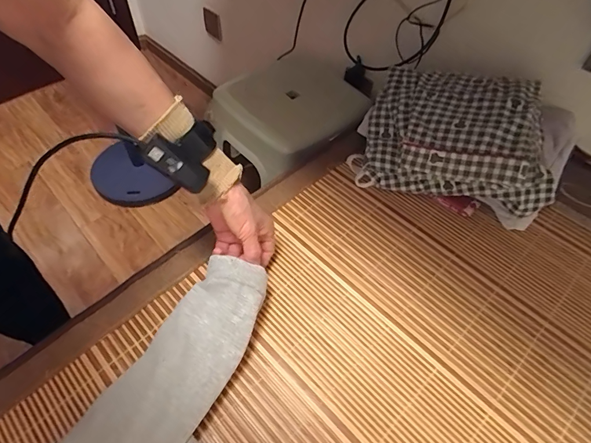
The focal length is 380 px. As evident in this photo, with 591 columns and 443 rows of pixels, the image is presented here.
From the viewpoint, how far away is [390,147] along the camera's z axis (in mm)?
616

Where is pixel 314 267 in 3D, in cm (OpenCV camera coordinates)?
(2.8, 6.6, 54.5)

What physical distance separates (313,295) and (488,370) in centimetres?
23.7

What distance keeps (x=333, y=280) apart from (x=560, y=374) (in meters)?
0.30

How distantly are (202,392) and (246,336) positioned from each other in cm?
7.6

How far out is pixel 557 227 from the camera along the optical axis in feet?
1.99

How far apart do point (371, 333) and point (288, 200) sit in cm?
24.8

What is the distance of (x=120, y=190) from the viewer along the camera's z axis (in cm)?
116.6

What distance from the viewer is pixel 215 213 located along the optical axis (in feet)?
1.54

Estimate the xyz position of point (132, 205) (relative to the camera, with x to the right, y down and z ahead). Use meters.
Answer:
(-0.506, -0.050, 1.170)

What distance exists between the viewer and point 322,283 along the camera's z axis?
0.53 metres

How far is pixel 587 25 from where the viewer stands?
585 mm

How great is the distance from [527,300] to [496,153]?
0.684 feet

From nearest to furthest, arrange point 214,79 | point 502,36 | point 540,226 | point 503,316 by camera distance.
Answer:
point 503,316 → point 540,226 → point 502,36 → point 214,79

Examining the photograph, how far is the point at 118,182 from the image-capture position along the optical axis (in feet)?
3.82

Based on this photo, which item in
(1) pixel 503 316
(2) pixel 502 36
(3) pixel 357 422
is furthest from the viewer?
(2) pixel 502 36

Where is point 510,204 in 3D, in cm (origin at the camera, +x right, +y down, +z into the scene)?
(32.9, -2.5, 57.6)

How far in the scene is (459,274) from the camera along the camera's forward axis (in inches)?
21.70

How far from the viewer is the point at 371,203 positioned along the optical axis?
24.46 inches

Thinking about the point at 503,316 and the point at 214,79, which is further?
the point at 214,79

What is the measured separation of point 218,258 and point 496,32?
0.68 m

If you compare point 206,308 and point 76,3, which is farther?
point 206,308

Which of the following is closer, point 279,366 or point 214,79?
point 279,366
